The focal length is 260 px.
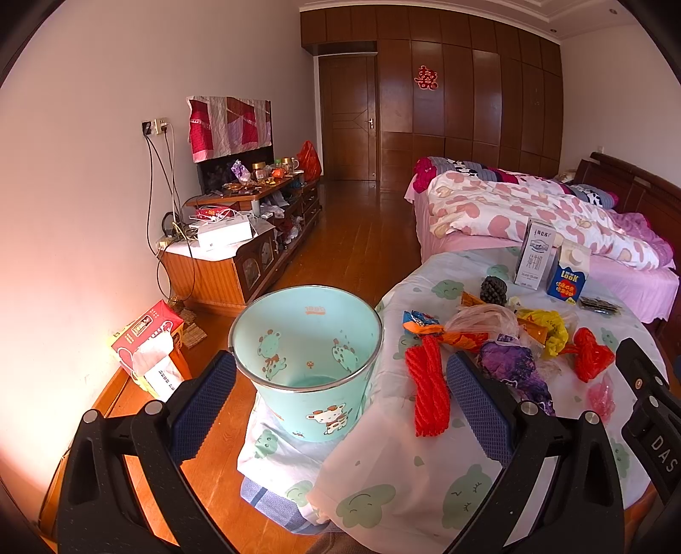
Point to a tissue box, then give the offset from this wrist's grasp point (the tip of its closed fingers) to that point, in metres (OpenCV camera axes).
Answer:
(149, 341), offset (-0.734, 0.198, 0.660)

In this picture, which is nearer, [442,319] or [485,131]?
[442,319]

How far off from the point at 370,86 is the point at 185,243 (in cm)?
346.3

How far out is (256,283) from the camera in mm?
1301

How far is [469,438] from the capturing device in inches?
7.93

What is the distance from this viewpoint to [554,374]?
244mm

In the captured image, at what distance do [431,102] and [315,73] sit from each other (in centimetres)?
184.1

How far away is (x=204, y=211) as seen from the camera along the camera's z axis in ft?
4.21

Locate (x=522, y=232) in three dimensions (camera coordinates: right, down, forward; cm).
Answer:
(73.7, -19.2, 87.1)

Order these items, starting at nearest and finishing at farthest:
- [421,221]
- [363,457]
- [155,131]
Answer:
[363,457] < [155,131] < [421,221]

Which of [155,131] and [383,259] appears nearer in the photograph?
[155,131]

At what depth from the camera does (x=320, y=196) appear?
10.316 feet

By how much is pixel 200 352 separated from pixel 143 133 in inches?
43.74

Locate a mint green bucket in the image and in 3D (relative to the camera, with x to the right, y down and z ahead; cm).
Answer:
[307, 362], at (-7.2, 17.5, 53.6)

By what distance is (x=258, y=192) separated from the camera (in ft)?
4.13

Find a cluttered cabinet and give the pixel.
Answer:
(251,222)

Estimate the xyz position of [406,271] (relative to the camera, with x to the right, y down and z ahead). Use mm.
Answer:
(421, -57, 1652)

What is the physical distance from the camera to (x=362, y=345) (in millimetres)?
440

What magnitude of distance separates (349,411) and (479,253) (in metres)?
0.41

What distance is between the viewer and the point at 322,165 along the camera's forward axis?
3904 mm
